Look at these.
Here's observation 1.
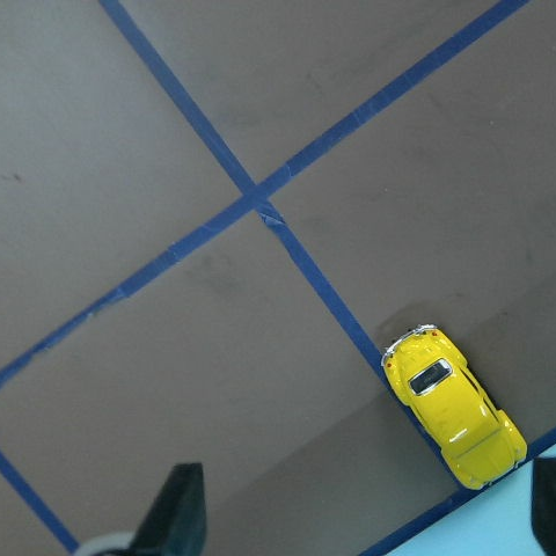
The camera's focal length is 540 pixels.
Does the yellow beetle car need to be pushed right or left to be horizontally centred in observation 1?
left
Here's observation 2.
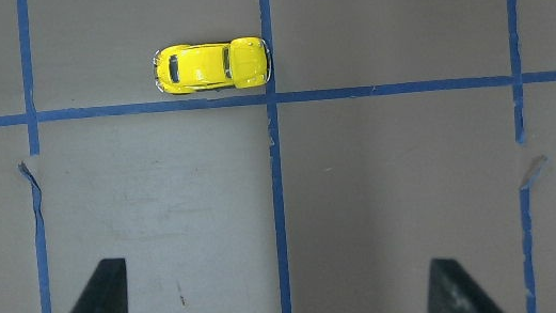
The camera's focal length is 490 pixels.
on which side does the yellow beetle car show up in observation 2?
left
